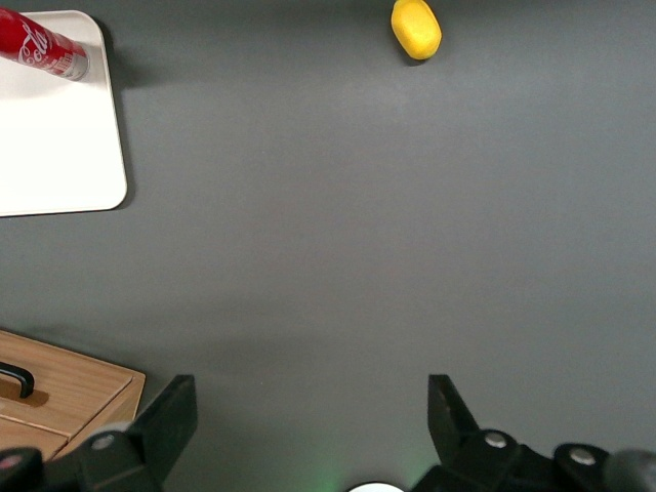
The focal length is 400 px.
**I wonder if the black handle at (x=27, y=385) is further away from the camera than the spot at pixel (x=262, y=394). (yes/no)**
No.

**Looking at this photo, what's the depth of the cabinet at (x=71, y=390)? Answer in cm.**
Somewhere near 54.6 cm.

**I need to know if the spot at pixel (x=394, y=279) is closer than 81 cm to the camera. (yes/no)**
Yes.

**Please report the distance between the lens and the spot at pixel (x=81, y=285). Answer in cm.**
It's about 61.3 cm away.

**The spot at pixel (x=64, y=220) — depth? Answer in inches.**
Depth: 23.4 in.

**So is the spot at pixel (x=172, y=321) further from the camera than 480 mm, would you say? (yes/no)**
Yes.

